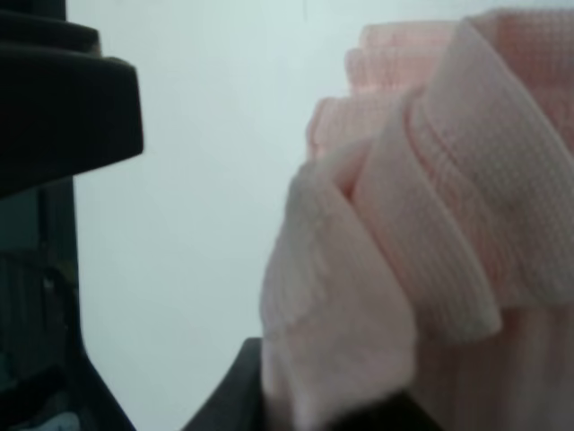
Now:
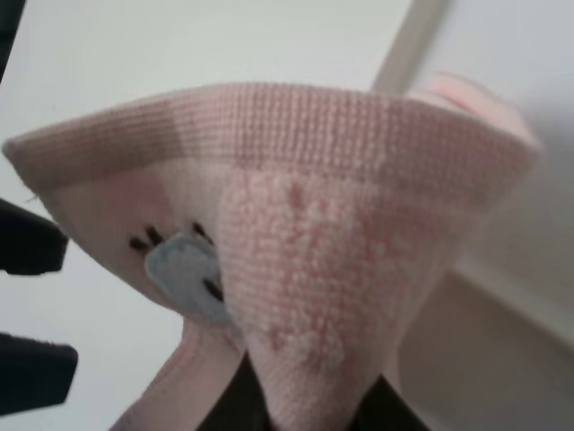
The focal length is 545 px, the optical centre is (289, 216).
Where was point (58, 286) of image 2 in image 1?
[178, 190]
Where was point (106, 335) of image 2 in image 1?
[240, 224]
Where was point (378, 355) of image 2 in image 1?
moved
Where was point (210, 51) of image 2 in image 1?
out of view
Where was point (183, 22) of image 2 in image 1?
out of view
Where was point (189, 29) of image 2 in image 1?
out of view
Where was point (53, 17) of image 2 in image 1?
out of view
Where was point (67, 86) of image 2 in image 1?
out of view
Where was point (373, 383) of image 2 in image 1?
on the gripper
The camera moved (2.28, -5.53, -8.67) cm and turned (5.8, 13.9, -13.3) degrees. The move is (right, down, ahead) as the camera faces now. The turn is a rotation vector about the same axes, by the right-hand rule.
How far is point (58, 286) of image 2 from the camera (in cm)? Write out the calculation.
Match in image 1: (178, 190)
Lens distortion: small
With the camera's turn undone = (178, 190) rotated by (-5.8, -13.9, 13.3) degrees = (35, 202)
Parallax in y = 202 - 286 = -84 px
Pixels from centre = 202 - 216 = -14 px
Depth = (focal length * move down - pixels from centre * move ahead) / parallax = (545 * (-5.53) - (-14) * (-8.67)) / (-84) = (-3013.85 - 121.38) / (-84) = -3135.23 / (-84) = 37.3 cm
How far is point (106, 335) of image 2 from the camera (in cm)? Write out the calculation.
Match in image 1: (240, 224)
Lens distortion: small
With the camera's turn undone = (240, 224) rotated by (-5.8, -13.9, 13.3) degrees = (94, 253)
Parallax in y = 253 - 335 = -82 px
Pixels from centre = 253 - 216 = 37 px
Depth = (focal length * move down - pixels from centre * move ahead) / parallax = (545 * (-5.53) - 37 * (-8.67)) / (-82) = (-3013.85 - (-320.79)) / (-82) = -2693.06 / (-82) = 32.8 cm
